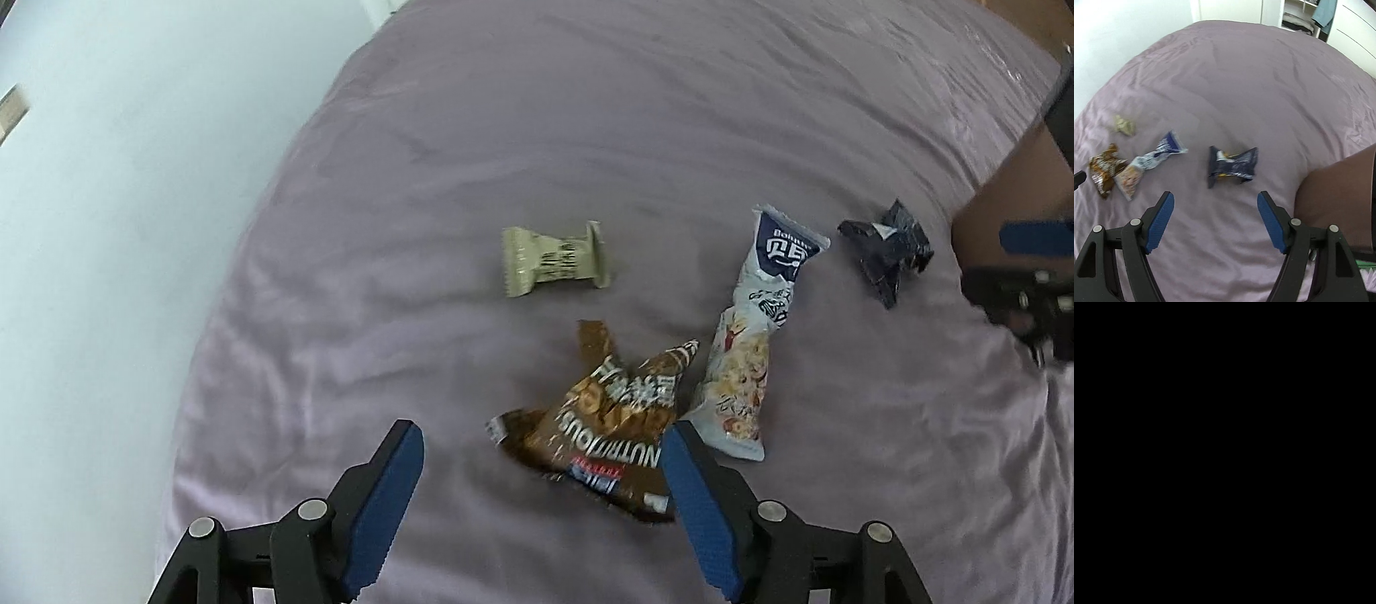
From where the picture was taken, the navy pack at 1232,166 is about 188 mm away.
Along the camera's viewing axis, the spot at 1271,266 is 146 mm out.
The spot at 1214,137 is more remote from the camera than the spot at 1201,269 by 89 mm.
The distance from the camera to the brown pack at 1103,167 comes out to 169 mm.
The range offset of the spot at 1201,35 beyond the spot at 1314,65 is 98 mm.
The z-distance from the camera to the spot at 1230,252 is 157 mm.
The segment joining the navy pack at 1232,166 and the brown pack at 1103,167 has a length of 207 mm.
